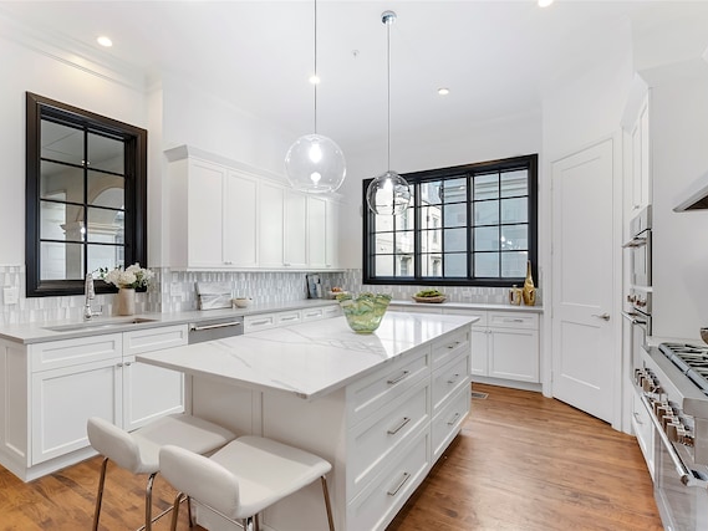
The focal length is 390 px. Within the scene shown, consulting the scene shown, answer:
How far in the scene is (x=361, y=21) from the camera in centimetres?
286

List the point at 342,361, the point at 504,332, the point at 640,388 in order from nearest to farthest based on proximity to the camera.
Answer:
the point at 342,361 < the point at 640,388 < the point at 504,332

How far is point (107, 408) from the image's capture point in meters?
2.76

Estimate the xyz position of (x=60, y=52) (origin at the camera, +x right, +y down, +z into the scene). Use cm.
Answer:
(-231, -167, 313)

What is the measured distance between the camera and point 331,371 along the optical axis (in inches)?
61.1

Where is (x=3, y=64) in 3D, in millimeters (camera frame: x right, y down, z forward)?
(-2508, -1441, 2851)

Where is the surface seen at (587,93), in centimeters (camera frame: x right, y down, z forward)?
(206, -151, 342)

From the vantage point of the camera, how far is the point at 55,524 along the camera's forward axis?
6.52 ft

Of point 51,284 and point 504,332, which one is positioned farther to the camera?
point 504,332

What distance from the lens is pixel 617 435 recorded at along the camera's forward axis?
2.95 m

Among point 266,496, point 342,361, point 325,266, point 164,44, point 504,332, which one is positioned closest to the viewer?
point 266,496

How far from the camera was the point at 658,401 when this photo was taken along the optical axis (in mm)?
1637

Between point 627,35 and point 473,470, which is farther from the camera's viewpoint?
point 627,35

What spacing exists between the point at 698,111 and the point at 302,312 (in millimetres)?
3809

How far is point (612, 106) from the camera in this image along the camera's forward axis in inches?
125

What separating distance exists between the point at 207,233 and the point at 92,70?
63.5 inches

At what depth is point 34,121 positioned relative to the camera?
299cm

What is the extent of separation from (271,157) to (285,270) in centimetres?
144

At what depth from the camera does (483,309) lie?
4.30 meters

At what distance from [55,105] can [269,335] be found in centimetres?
257

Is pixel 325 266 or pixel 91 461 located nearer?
pixel 91 461

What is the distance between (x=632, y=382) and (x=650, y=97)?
6.07 ft

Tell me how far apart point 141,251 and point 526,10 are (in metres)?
3.75
